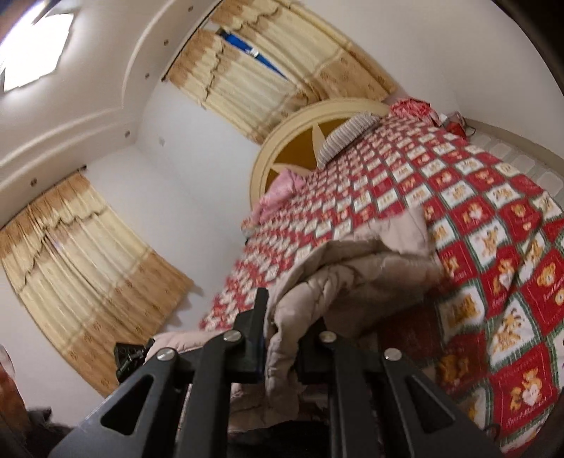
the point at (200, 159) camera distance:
2.27 metres
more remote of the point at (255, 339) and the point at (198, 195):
The point at (198, 195)
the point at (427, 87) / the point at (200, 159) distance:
2.48 metres
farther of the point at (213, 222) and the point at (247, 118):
The point at (213, 222)
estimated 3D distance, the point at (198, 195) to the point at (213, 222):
0.39 metres
